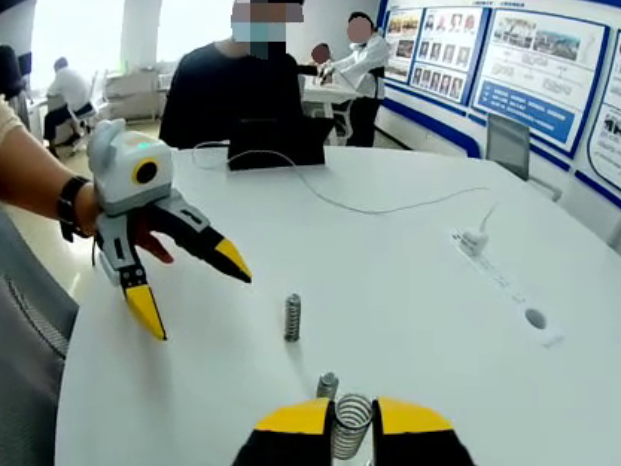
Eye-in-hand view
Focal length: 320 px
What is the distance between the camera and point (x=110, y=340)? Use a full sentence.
The range from the camera to point (x=110, y=340) is 28 cm.
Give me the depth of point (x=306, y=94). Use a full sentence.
Point (x=306, y=94) lies at roughly 197 cm from the camera.
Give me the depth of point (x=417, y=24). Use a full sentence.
The estimated depth of point (x=417, y=24) from the camera is 301 cm.
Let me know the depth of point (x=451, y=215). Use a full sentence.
Point (x=451, y=215) lies at roughly 59 cm from the camera.
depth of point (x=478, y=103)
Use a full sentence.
The distance between the camera and point (x=478, y=103) comes out to 235 cm.
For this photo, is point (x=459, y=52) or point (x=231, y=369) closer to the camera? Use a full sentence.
Between point (x=459, y=52) and point (x=231, y=369), the one closer to the camera is point (x=231, y=369).
